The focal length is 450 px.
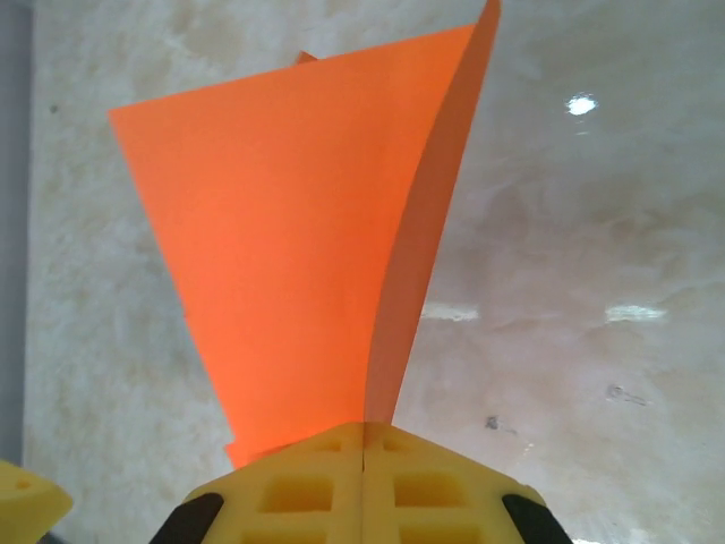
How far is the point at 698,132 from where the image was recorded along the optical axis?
170 mm

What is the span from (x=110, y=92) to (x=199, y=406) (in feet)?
1.10

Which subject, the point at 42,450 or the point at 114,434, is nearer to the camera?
the point at 114,434

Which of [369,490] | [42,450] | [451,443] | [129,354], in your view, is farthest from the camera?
[42,450]

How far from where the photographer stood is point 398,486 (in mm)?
70

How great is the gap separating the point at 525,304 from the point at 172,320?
0.28 m

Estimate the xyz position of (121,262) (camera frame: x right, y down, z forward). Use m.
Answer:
(-0.230, -0.014, 0.422)

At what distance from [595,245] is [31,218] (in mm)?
644

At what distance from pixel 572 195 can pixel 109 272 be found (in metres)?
0.42

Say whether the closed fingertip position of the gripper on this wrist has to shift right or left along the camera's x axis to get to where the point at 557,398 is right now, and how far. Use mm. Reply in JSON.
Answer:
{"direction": "right", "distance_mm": 85}

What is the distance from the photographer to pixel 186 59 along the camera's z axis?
37.2 cm

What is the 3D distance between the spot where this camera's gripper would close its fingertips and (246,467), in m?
0.03

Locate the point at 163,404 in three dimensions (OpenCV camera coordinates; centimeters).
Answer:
(-16.7, 10.7, 37.2)

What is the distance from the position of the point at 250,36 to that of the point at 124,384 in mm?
322

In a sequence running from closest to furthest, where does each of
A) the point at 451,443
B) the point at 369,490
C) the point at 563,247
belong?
the point at 369,490
the point at 563,247
the point at 451,443

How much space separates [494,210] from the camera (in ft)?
0.70

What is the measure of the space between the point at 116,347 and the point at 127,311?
4.0cm

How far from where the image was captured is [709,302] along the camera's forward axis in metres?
0.17

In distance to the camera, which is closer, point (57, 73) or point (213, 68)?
point (213, 68)

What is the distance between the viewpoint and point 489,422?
0.21 metres

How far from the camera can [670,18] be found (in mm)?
177

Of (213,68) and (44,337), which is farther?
(44,337)

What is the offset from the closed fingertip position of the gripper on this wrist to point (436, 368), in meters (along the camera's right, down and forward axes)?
(0.037, 0.012, 0.135)

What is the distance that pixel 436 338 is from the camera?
0.751 feet

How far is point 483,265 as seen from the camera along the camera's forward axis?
217 millimetres

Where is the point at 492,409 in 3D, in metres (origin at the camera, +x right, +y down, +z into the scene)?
(0.061, 0.063, 0.211)

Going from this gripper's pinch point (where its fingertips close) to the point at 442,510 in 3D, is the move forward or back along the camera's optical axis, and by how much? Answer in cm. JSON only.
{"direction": "back", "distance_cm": 3.3}
